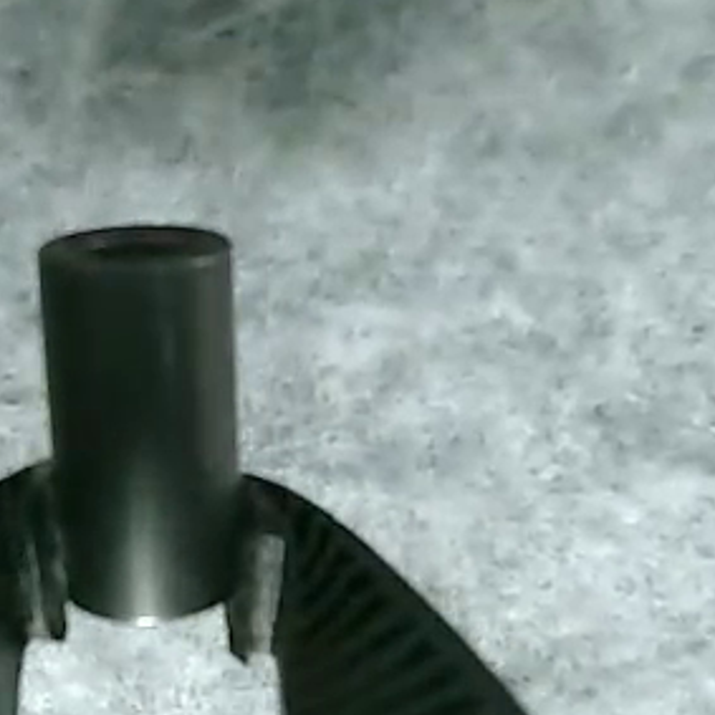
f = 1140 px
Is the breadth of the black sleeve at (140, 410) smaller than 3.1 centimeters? Yes
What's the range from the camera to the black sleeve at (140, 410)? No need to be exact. 11 centimeters
